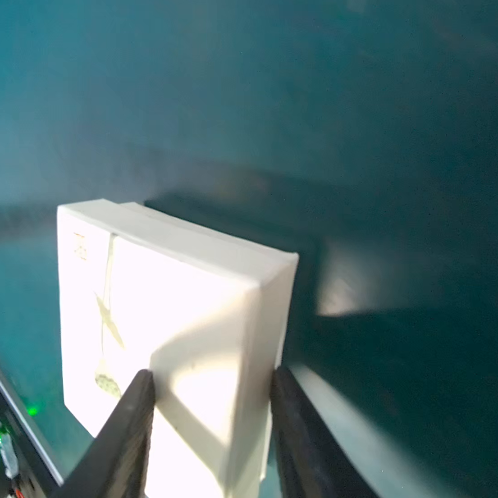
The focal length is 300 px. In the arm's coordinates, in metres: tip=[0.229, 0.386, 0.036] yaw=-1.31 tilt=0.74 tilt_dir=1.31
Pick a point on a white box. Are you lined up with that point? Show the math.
White box: pixel (175, 296)
Going straight down, the gripper lands at: (222, 397)
Gap right in the image ≈ -0.009 m
Gap up in the image ≈ 0.032 m
Image right, in the arm's axes = (cos(yaw), sin(yaw)) = (cos(-1.31), sin(-1.31)) = (0.258, -0.966)
Image up, in the arm's axes = (-sin(yaw), cos(yaw)) = (0.966, 0.258)
Move = gap right · image right + gap up · image up = -0.009 · (0.258, -0.966) + 0.032 · (0.966, 0.258) = (0.029, 0.017) m
Target = tip + move = (0.229, 0.386) + (0.029, 0.017) = (0.258, 0.403) m
Length of the move = √(0.029² + 0.017²) = 0.034 m
Lined up (within 0.02 m)? 0.034 ≥ 0.02, so no
